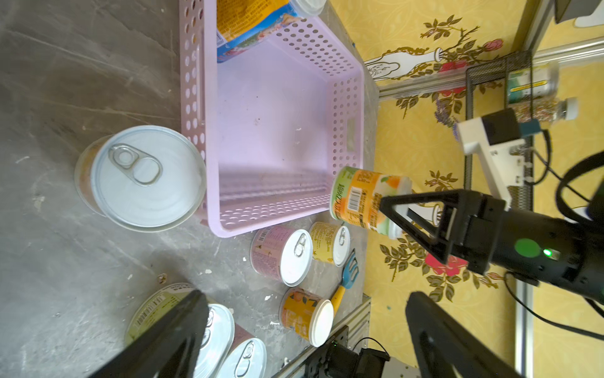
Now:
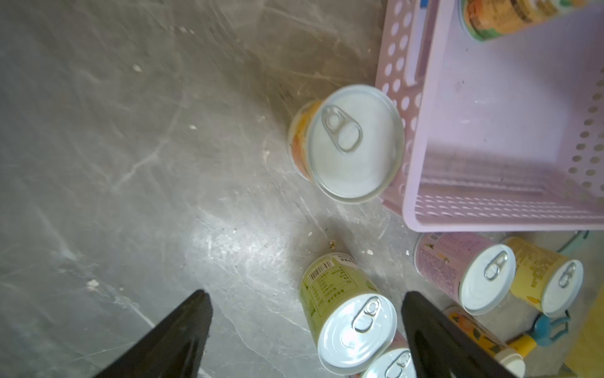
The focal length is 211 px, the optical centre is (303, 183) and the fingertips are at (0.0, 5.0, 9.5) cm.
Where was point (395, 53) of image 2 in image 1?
[190, 97]
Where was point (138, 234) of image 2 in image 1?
out of view
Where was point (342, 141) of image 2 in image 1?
[140, 175]
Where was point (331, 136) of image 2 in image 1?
[124, 172]
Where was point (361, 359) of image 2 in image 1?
[209, 373]
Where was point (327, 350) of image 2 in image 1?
out of view
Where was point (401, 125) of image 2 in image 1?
[200, 156]
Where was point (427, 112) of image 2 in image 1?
[220, 144]
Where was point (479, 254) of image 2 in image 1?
[287, 240]
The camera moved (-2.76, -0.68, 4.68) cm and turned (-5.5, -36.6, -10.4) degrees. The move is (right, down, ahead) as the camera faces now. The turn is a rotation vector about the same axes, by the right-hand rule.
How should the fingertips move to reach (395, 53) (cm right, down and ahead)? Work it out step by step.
In image 1: (190, 97)
Lens distortion: small
Corrected for the turn = (190, 97) rotated by (5.5, 36.6, 10.4) degrees = (350, 75)
Parallax in x = 350 − 395 = -45 px
Pixels from centre = 350 − 303 = 47 px
Depth = (focal length × move right − pixels from centre × move ahead) / parallax = (211 × (-2.76) − 47 × 4.68) / (-45) = (-582.36 − 219.96) / (-45) = -802.32 / (-45) = 17.8 cm
Right of the camera ≈ 7.8 cm
Down from the camera ≈ -10.3 cm
Offset = (right, down, depth) − fingertips = (7.8, -10.3, 17.8) − (0.0, 5.0, 9.5) = (7.8, -15.3, 8.3) cm
Between the fingers? no
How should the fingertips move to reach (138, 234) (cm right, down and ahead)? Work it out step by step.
In image 1: out of view, so can't triangulate
Estimated depth ≈ 17.3 cm
Right of the camera ≈ -13.5 cm
Down from the camera ≈ 4.0 cm
Offset = (right, down, depth) − fingertips = (-13.5, 4.0, 17.3) − (0.0, 5.0, 9.5) = (-13.5, -1.0, 7.8) cm
Between the fingers? no
